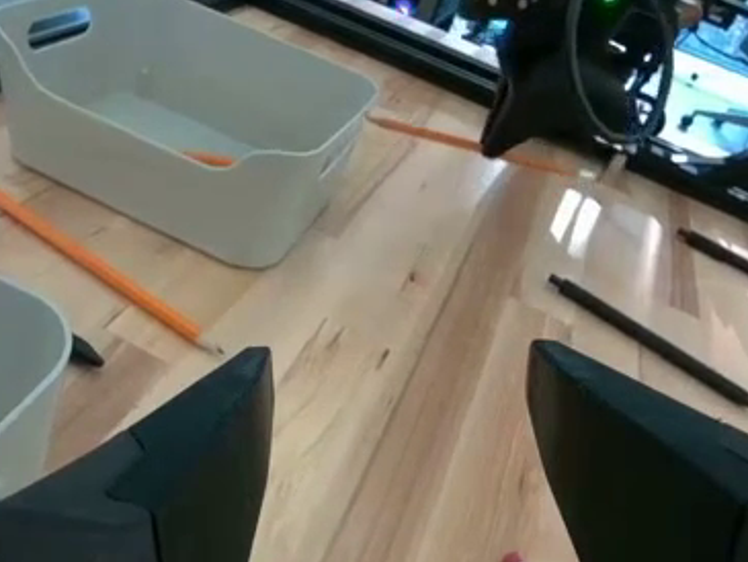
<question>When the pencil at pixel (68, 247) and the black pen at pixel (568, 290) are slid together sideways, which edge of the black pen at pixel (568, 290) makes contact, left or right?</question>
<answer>left</answer>
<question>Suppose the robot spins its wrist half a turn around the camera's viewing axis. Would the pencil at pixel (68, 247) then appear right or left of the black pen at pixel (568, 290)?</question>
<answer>right</answer>
